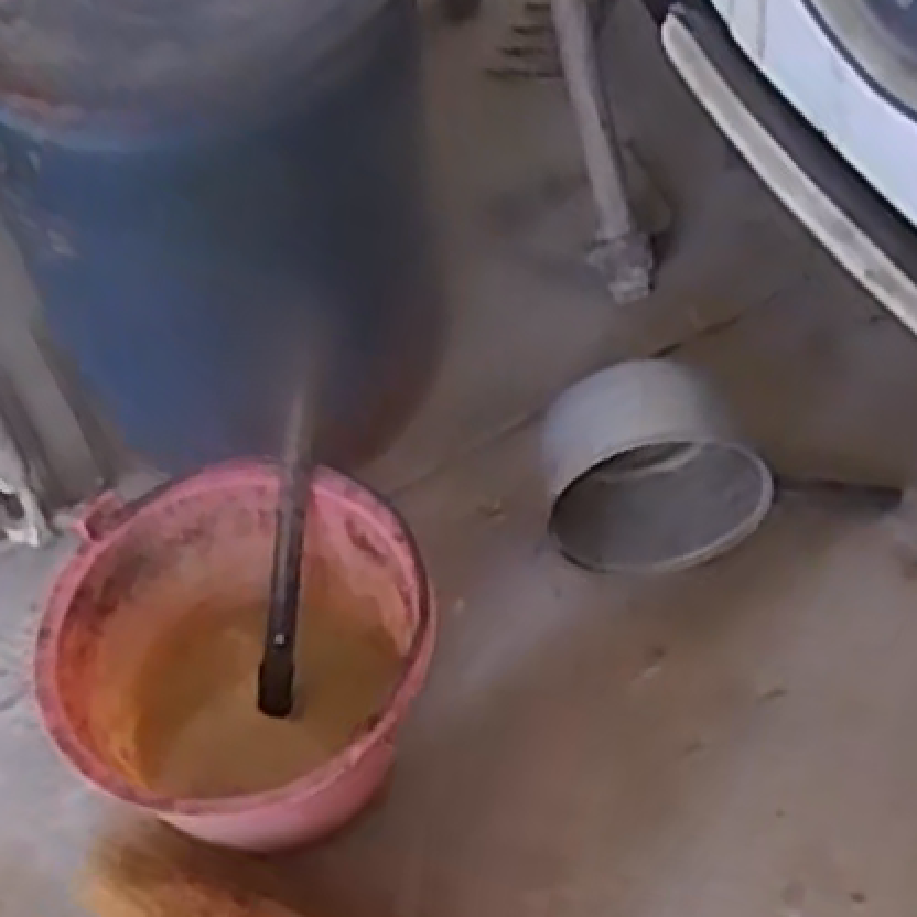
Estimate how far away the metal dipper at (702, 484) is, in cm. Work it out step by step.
Edge pixels: (581, 568), (875, 484)
Physical size ≈ 27.0 cm
Size in pixels = √((875 - 581)² + (568 - 484)²) = 306 px
Focal length ≈ 1400 px
Distance = focal length × physical size / size in pixels = 1400 × 27.0 / 306 = 123.5 cm
